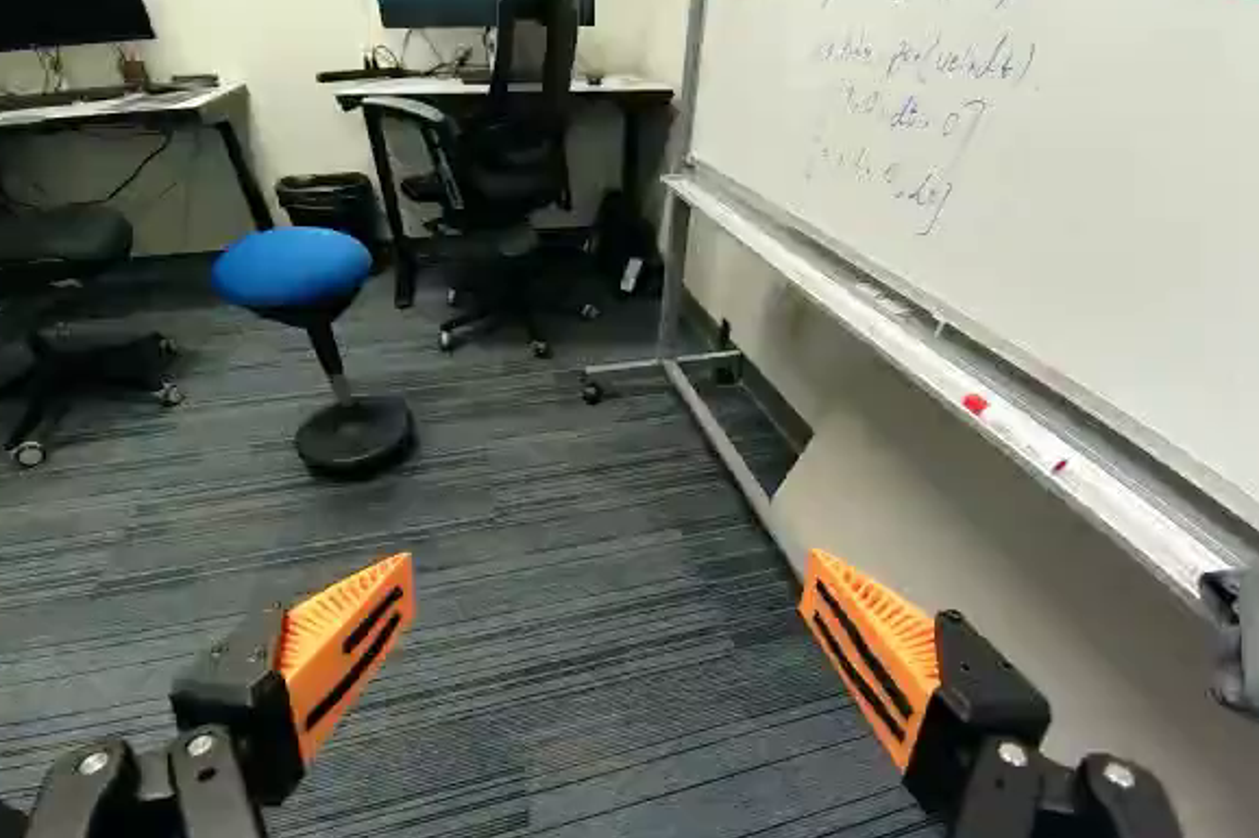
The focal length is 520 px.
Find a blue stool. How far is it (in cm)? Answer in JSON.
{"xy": [295, 275], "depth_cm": 108.9}
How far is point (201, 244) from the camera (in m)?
2.444
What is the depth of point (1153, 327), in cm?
44.2
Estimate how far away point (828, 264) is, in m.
0.848
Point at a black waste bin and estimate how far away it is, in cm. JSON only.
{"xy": [323, 199], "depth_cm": 221.5}
